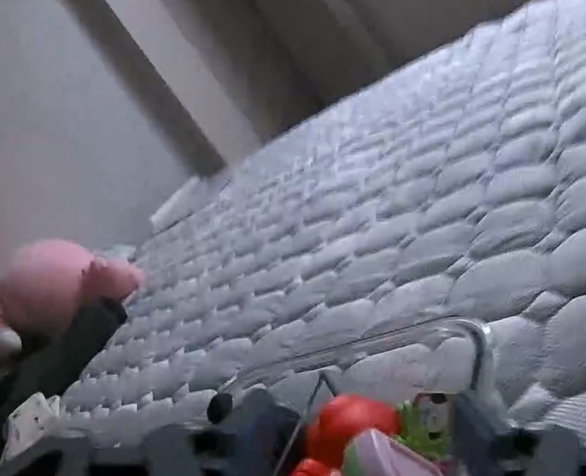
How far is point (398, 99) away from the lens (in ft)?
3.309

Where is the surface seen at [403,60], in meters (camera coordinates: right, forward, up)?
(0.439, 2.138, 0.738)

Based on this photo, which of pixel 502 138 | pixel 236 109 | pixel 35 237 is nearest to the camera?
pixel 502 138

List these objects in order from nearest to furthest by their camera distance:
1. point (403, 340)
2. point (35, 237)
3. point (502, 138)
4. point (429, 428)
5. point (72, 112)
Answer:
point (429, 428), point (403, 340), point (502, 138), point (35, 237), point (72, 112)

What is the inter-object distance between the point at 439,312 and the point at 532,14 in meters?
0.874

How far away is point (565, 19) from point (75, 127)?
1.366m

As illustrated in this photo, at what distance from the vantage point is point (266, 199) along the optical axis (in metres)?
0.990

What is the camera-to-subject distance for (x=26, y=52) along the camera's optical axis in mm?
1493

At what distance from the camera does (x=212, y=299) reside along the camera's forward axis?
70.4 centimetres

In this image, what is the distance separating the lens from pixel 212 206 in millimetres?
1316

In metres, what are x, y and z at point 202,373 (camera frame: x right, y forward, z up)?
(-0.090, 0.519, -0.131)

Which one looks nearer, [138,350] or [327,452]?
[327,452]

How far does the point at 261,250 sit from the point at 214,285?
8.7cm

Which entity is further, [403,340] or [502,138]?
[502,138]

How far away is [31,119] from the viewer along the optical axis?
1464 millimetres

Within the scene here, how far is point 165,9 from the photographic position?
6.111 ft

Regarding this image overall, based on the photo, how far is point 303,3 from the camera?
6.890 feet

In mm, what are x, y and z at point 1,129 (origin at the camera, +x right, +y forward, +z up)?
(-840, 1381, 315)

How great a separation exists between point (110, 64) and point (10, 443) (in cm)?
138.1

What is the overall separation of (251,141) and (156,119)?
14.67 inches

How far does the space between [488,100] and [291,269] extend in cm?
34.1

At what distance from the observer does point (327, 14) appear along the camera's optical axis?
6.830ft

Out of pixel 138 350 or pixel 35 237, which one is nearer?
pixel 138 350
